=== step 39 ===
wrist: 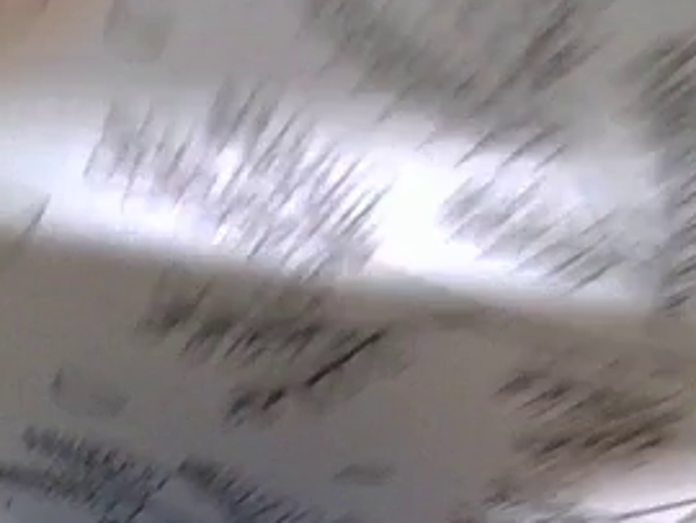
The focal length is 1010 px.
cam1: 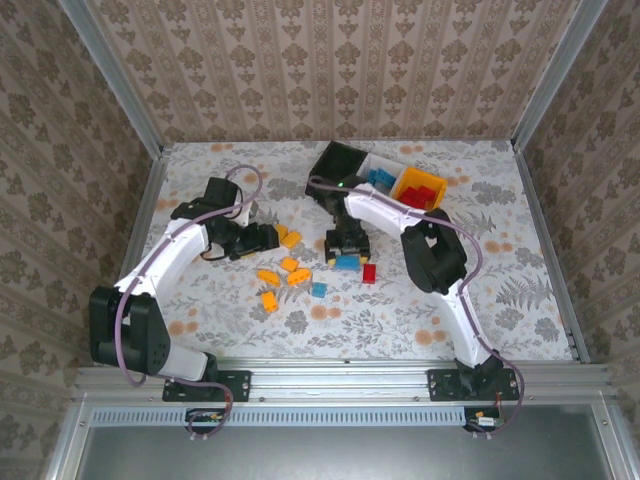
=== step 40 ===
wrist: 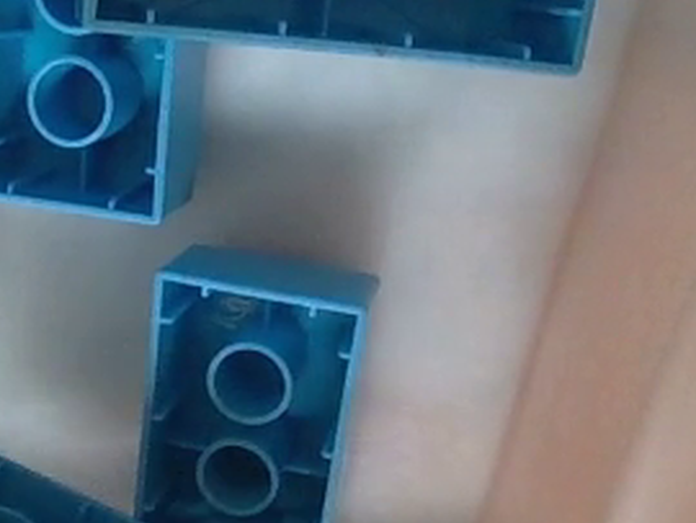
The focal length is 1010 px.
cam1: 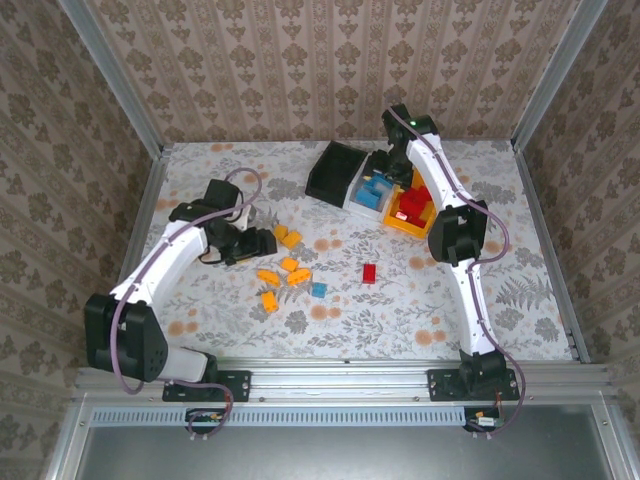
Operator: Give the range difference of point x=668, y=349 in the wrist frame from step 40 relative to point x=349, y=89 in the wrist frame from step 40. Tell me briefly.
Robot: Depth difference is -7.0 centimetres.
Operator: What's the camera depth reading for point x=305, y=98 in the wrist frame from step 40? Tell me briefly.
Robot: I'd estimate 16.1 centimetres.
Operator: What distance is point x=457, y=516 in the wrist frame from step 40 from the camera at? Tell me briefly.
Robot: 17.4 centimetres.
